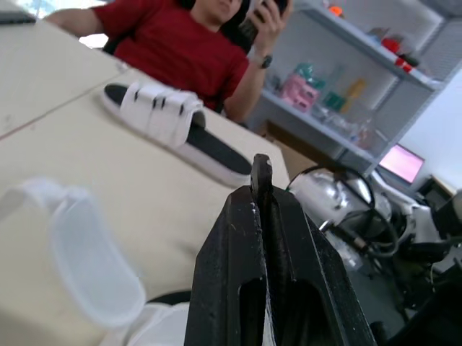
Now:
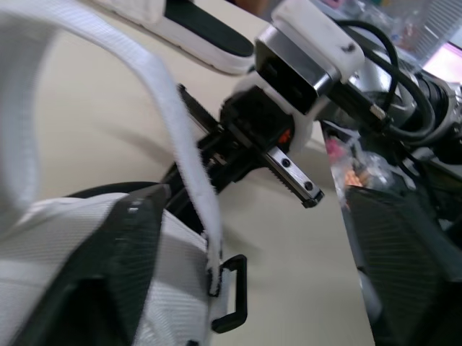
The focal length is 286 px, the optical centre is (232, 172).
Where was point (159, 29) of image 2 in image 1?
[180, 151]
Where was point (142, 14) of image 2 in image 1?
[168, 140]
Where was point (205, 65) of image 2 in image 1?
[214, 180]
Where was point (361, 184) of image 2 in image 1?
hidden
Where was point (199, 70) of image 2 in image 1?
[210, 185]
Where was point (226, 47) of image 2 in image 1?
[231, 167]
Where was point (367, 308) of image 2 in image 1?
out of view
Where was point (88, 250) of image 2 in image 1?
on the gripper
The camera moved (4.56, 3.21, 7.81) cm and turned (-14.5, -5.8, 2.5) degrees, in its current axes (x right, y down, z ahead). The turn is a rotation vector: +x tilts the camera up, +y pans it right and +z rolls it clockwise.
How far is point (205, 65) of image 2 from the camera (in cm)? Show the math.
Same point in image 1: (214, 180)
Lens distortion: small
With the camera's turn undone = (214, 180) rotated by (14.5, 5.8, -2.5) degrees = (242, 107)
Parallax in y = 107 − 65 = 42 px
Pixels from centre = 107 − 172 = -65 px
Depth = (focal length × move down − pixels from centre × move ahead) / parallax = (286 × 3.21 − (-65) × 7.81) / 42 = (918.06 − (-507.65)) / 42 = 1425.71 / 42 = 33.9 cm
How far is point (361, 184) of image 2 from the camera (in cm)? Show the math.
Same point in image 1: hidden, so can't triangulate
Estimated depth ≈ 146.6 cm
